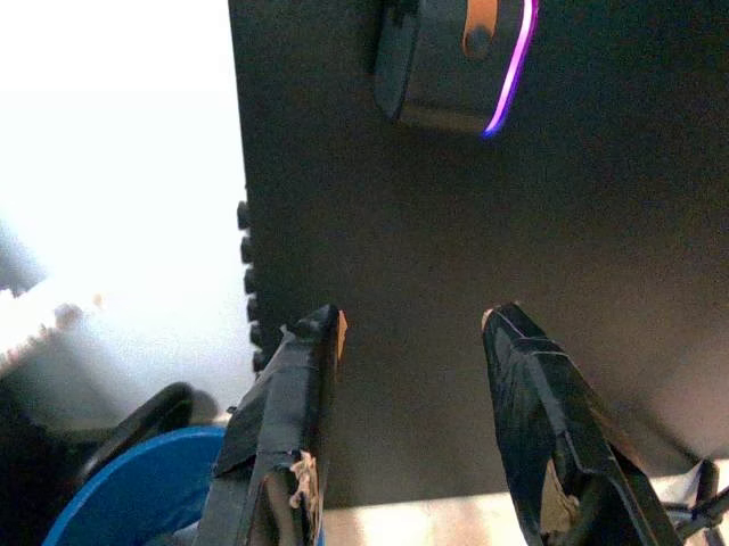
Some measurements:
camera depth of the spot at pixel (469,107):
25.7 cm
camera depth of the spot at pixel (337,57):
31.0 cm
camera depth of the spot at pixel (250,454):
6.4 cm
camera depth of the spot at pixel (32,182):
52.4 cm
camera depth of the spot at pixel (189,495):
67.6 cm
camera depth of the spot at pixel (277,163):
36.1 cm
